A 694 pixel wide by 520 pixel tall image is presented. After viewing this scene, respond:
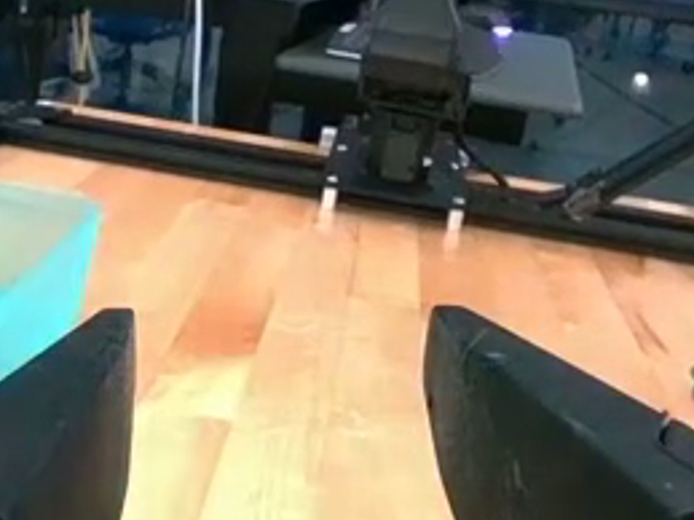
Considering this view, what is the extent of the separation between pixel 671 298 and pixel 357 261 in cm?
24.3

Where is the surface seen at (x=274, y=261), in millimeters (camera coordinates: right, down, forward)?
(-55, 1, 637)

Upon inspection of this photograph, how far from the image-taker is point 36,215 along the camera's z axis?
19.61 inches

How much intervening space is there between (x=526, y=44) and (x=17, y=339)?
48.17 inches

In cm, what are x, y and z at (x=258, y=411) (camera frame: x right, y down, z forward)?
(-4.7, 7.7, 45.0)

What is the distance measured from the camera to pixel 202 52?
1110mm

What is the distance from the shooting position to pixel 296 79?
3.638ft

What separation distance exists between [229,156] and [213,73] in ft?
1.146

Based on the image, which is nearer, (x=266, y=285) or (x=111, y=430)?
(x=111, y=430)

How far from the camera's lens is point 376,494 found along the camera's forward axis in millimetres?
407

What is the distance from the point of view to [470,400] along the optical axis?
0.095 meters

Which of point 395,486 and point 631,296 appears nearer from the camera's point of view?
point 395,486

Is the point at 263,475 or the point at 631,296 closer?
the point at 263,475

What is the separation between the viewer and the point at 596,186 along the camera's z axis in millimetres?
813

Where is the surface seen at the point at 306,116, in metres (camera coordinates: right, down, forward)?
(-0.056, -0.188, 1.137)

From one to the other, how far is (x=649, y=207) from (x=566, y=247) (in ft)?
0.444

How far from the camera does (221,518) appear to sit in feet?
1.207

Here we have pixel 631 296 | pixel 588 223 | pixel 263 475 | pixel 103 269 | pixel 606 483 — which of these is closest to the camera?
pixel 606 483

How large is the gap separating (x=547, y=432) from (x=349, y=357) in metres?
0.445

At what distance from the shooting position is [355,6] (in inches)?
51.33

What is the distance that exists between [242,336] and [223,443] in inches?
4.46

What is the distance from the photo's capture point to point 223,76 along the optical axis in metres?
1.126

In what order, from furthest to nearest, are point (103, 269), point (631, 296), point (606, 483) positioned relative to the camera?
1. point (631, 296)
2. point (103, 269)
3. point (606, 483)
